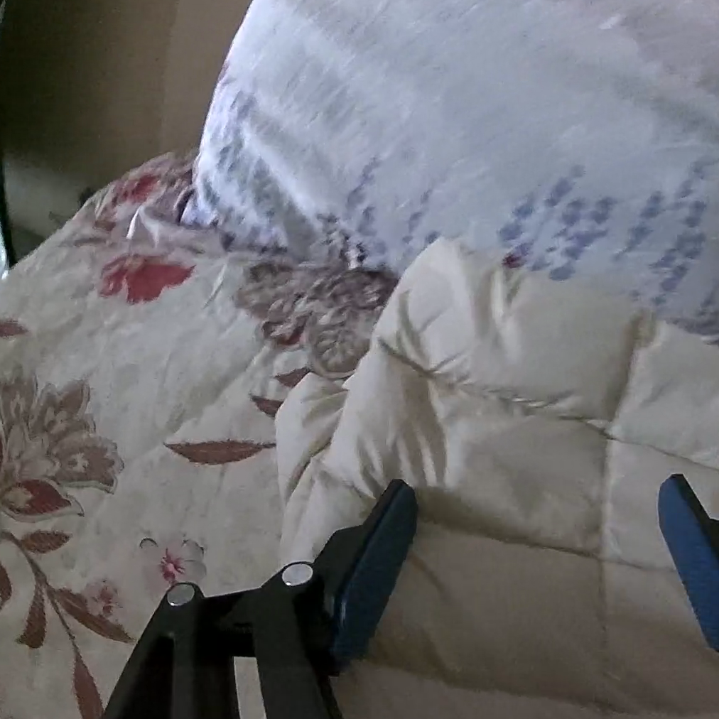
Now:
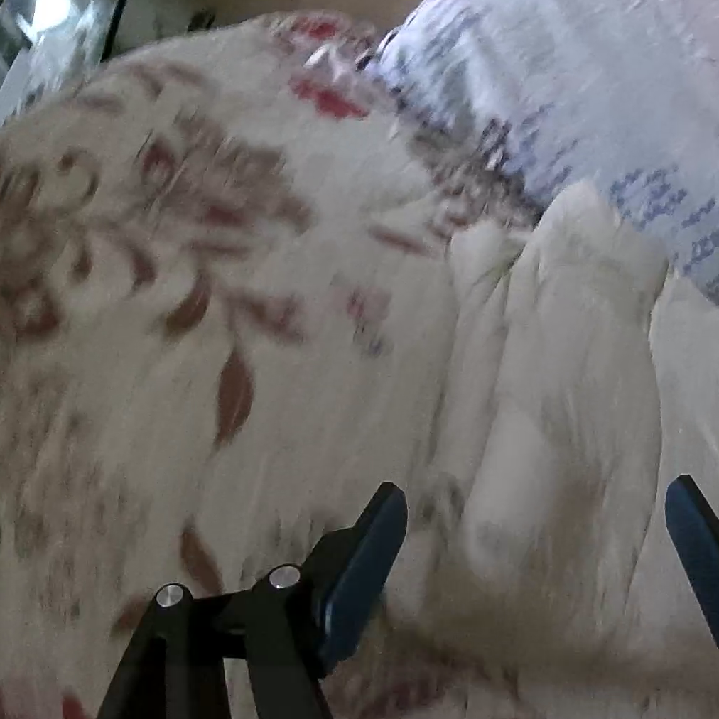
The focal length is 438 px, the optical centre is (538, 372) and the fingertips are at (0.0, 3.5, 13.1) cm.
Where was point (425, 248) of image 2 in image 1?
[248, 444]
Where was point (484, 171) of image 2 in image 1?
[348, 276]
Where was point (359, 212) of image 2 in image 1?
[168, 428]
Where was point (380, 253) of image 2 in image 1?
[193, 480]
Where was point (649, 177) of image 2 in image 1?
[549, 199]
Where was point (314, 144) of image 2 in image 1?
[122, 353]
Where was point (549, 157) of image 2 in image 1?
[400, 232]
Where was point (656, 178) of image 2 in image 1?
[561, 197]
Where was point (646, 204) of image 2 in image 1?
[563, 238]
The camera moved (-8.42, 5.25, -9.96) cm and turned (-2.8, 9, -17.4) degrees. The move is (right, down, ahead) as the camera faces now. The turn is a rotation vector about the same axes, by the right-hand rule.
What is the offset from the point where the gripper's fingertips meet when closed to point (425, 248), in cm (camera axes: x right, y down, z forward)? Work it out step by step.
In image 1: (248, 444)
Lens distortion: too large to triangulate
Depth ≈ 23.5 cm
Right of the camera ≈ -6.4 cm
Down from the camera ≈ -7.0 cm
From the fingertips = (right, down, depth) − fingertips = (-6.4, -7.0, 23.5) − (0.0, 3.5, 13.1) = (-6.4, -10.5, 10.4) cm
Between the fingers? no
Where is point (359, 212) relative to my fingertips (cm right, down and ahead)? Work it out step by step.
In image 1: (168, 428)
Lens distortion: too large to triangulate
Depth ≈ 21.0 cm
Right of the camera ≈ -9.6 cm
Down from the camera ≈ -8.6 cm
From the fingertips = (right, down, depth) − fingertips = (-9.6, -8.6, 21.0) − (0.0, 3.5, 13.1) = (-9.6, -12.1, 7.9) cm
Between the fingers? no
